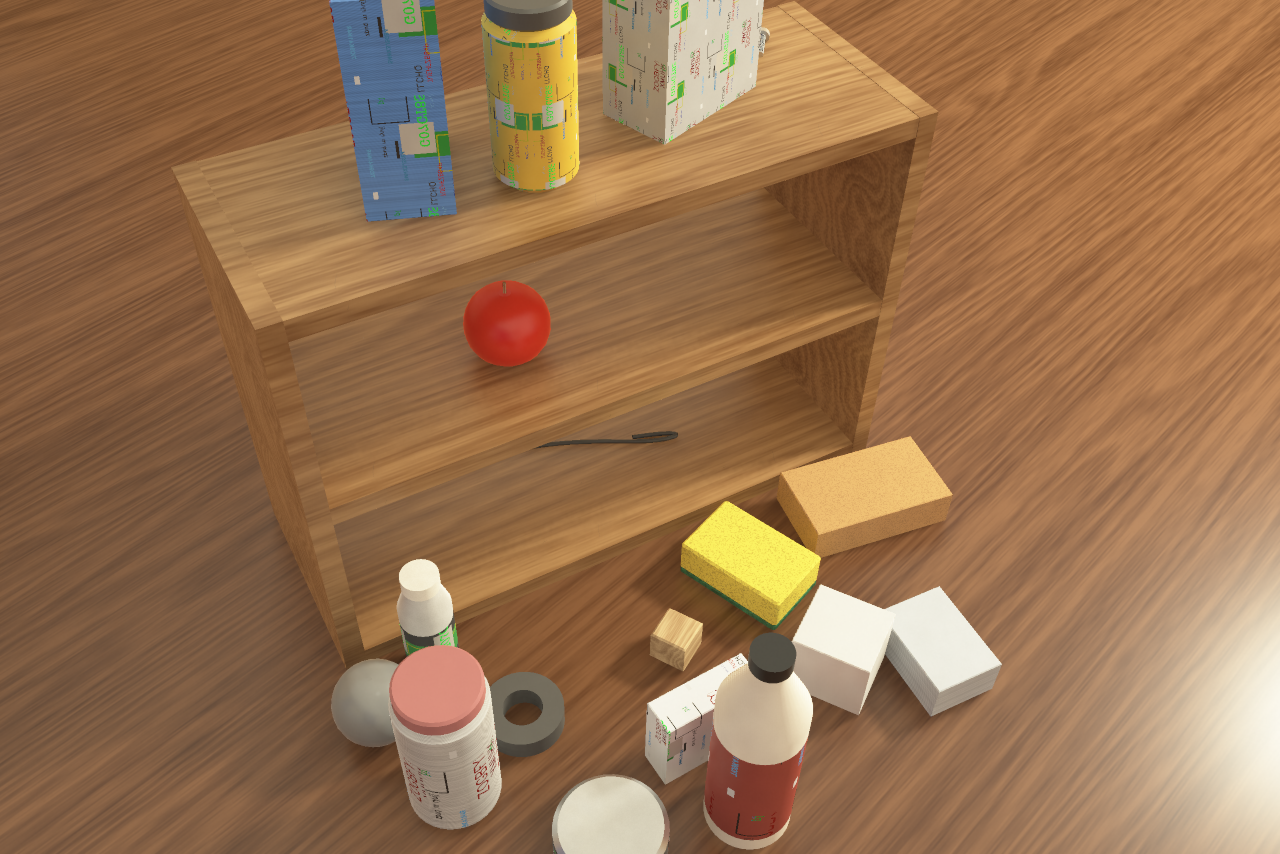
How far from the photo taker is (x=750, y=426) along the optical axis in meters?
1.205

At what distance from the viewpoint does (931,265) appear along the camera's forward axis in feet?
4.624

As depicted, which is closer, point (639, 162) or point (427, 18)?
point (427, 18)

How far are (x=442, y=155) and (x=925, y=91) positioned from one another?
103.2cm

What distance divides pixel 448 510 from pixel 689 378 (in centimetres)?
27.0

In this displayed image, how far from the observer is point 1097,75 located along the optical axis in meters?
1.701

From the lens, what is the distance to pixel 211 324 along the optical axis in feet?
4.326

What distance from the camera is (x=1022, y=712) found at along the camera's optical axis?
1012 millimetres

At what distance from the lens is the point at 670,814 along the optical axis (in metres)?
0.945

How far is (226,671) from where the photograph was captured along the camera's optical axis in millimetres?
1025

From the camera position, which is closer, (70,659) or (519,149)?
(519,149)

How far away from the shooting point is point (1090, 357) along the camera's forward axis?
1308mm

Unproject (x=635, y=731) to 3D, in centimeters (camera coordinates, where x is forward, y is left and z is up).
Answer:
(99.3, 0.4, -24.1)

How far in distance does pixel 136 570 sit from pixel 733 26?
68.2cm

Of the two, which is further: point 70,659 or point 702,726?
point 70,659

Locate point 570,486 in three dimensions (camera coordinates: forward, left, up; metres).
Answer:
(1.148, 0.064, -0.054)

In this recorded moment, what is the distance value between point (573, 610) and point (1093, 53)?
1.173 meters

